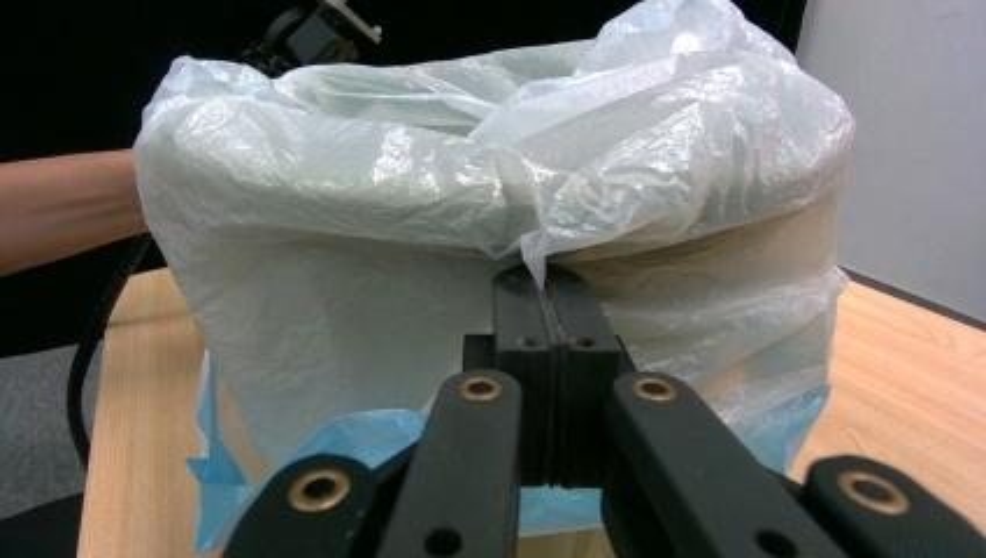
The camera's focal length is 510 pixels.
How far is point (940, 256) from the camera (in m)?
1.452
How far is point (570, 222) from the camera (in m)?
0.099
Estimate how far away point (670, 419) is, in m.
0.064
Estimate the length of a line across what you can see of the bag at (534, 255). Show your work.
Physical size ≈ 17.1 cm
Edges: (188, 304), (836, 214)
Size in pixels = √((836 − 188)² + (304 − 214)²) = 654 px
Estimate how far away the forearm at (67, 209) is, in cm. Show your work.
Physical size ≈ 6.1 cm
Edges: (60, 156), (73, 252)
Size in pixels = √((73 − 60)² + (252 − 156)²) = 97 px
Depth = focal length × physical size ÷ size in pixels = 510 × 6.1 ÷ 97 = 32.1 cm
